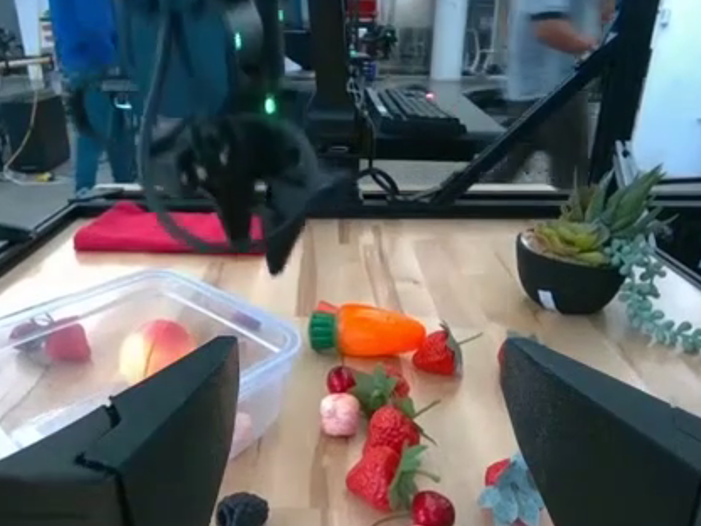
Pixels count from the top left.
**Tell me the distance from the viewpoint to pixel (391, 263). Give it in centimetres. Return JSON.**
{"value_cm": 62.4}

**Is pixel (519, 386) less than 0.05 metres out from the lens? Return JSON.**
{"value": false}

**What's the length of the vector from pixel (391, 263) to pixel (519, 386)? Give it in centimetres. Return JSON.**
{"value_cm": 52.5}

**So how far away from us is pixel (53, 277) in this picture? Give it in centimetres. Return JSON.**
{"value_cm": 56.9}

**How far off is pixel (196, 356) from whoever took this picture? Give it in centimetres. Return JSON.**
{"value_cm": 9.2}

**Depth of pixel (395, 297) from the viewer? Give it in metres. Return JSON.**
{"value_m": 0.548}

